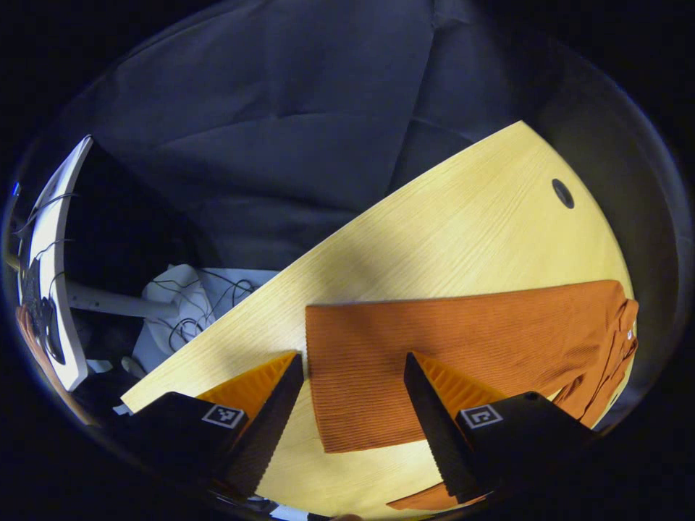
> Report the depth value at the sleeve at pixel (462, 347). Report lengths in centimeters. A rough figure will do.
14 cm
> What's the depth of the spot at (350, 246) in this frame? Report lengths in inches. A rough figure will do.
6 in
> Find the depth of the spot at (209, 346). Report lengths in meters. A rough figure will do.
0.13 m
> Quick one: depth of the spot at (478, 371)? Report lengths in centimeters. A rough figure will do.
14 cm
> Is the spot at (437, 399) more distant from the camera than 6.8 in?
no
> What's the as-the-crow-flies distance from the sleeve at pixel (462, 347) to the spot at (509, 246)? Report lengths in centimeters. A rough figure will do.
11 cm
